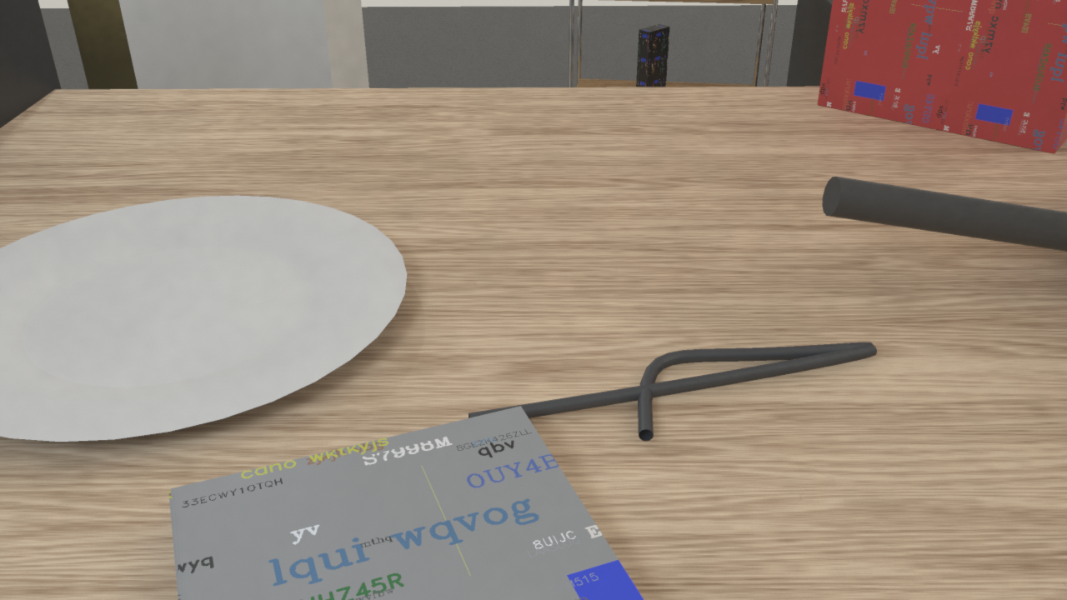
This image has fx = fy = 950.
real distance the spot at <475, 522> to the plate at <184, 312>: 25cm
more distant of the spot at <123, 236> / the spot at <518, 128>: The spot at <518, 128>
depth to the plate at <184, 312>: 53cm
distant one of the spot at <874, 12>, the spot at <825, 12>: The spot at <825, 12>
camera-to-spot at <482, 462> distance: 40cm
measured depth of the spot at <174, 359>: 49cm
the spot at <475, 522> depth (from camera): 37cm
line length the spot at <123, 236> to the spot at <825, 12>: 227cm
